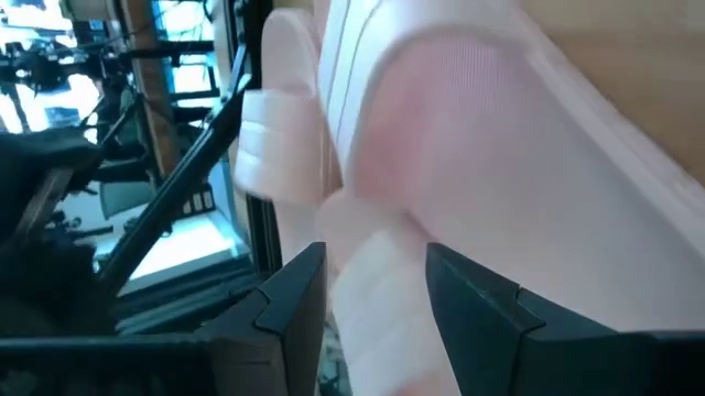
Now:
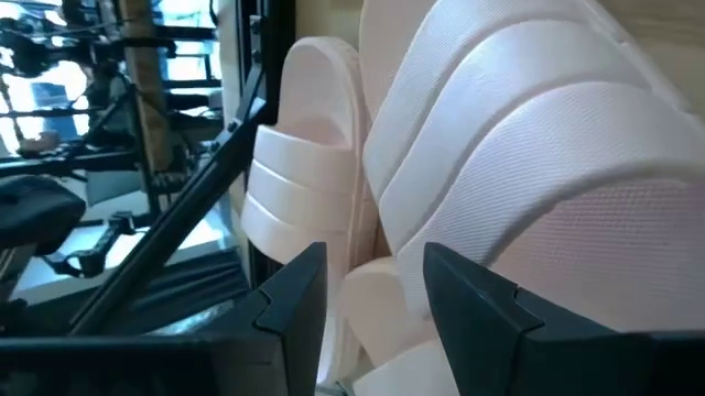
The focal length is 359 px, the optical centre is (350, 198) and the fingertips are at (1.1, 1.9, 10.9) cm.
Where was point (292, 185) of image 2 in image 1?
[272, 131]
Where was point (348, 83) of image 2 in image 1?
[309, 41]
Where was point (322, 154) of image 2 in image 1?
[294, 104]
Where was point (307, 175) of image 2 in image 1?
[283, 122]
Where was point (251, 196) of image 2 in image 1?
[242, 150]
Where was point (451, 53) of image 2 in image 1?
[374, 2]
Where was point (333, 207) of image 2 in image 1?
[305, 148]
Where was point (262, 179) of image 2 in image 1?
[249, 133]
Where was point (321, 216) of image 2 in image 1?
[296, 156]
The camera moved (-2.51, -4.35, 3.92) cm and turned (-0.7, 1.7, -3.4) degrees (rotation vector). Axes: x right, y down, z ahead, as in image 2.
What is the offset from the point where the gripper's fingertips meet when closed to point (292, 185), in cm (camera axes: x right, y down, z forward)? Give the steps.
Match in image 1: (272, 131)
Lens distortion: small
Corrected for the turn = (272, 131) rotated by (0.7, -1.7, 3.4) degrees = (265, 121)
Parallax in y = 121 - 185 = -64 px
Pixels from centre = 121 - 198 = -77 px
Depth = (focal length × move down - pixels from centre × move ahead) / parallax = (359 × (-4.35) - (-77) × 3.92) / (-64) = (-1561.65 - (-301.84)) / (-64) = -1259.81 / (-64) = 19.7 cm
Right of the camera = (x - centre x) × depth / focal length = (292 - 350) × 19.7 / 359 = -3.2 cm
Down from the camera = (y - centre y) × depth / focal length = (185 - 198) × 19.7 / 359 = -0.7 cm
From the fingertips = (right, down, depth) - fingertips = (-3.2, -0.7, 19.7) - (1.1, 1.9, 10.9) = (-4.3, -2.6, 8.8) cm
Would closing now pinch that exact spot? no
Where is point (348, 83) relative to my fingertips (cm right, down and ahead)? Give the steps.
Match in image 1: (309, 41)
Lens distortion: small
Corrected for the turn = (309, 41) rotated by (0.7, -1.7, 3.4) degrees = (308, 33)
Parallax in y = 33 - 83 = -50 px
Pixels from centre = 33 - 198 = -165 px
Depth = (focal length × move down - pixels from centre × move ahead) / parallax = (359 × (-4.35) - (-165) × 3.92) / (-50) = (-1561.65 - (-646.8)) / (-50) = -914.85 / (-50) = 18.3 cm
Right of the camera = (x - centre x) × depth / focal length = (348 - 350) × 18.3 / 359 = -0.1 cm
Down from the camera = (y - centre y) × depth / focal length = (83 - 198) × 18.3 / 359 = -5.9 cm
From the fingertips = (right, down, depth) - fingertips = (-0.1, -5.9, 18.3) - (1.1, 1.9, 10.9) = (-1.2, -7.8, 7.4) cm
Would closing now pinch that exact spot? no
